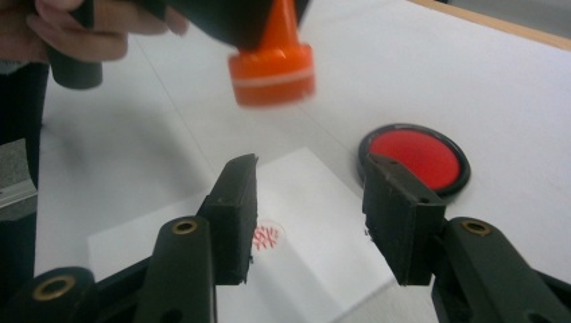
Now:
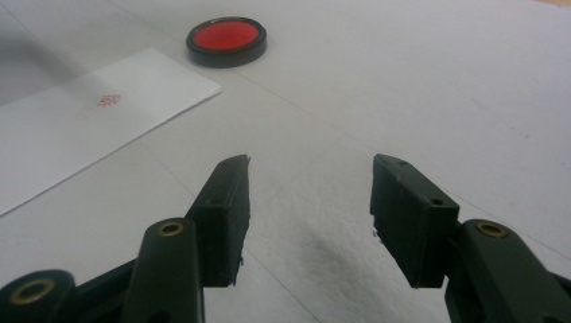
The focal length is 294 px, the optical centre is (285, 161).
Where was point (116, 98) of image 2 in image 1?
[272, 236]
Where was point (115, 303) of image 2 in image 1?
on the gripper
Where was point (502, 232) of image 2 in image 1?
on the gripper
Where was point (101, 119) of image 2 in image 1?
[256, 274]
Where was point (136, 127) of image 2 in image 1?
[306, 307]
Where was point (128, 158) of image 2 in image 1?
out of view
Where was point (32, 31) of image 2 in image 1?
[172, 96]
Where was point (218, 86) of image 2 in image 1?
hidden
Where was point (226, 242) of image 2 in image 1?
on the gripper
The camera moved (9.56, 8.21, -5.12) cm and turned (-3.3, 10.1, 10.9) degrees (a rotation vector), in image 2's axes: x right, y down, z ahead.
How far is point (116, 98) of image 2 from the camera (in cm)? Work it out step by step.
Same point in image 1: (272, 236)
Lens distortion: small
With the camera's turn undone = (272, 236) rotated by (3.3, -10.1, -10.9) degrees = (233, 226)
Disparity in y = 226 − 98 = 128 px
Pixels from centre = 226 − 161 = 65 px
Depth = (focal length × move down − pixels from centre × move ahead) / disparity = (294 × 8.21 − 65 × (-5.12)) / 128 = (2413.74 − (-332.8)) / 128 = 2746.54 / 128 = 21.5 cm
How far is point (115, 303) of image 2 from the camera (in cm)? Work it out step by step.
Same point in image 1: it moves with the camera, so can't triangulate
Depth by eye ≈ 5.9 cm
